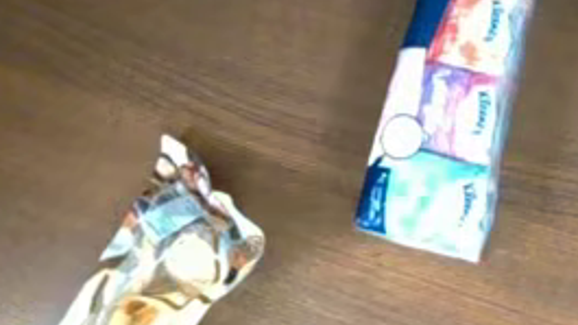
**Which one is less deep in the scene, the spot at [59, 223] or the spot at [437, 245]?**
the spot at [437, 245]

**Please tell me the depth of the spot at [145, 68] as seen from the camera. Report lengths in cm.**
approximately 54.3 centimeters

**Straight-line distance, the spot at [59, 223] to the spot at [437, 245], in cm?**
approximately 28.8 centimeters

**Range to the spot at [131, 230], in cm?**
approximately 50.5 centimeters

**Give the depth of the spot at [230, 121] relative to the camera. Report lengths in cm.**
approximately 51.5 centimeters

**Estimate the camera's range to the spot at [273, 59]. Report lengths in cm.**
approximately 51.3 centimeters

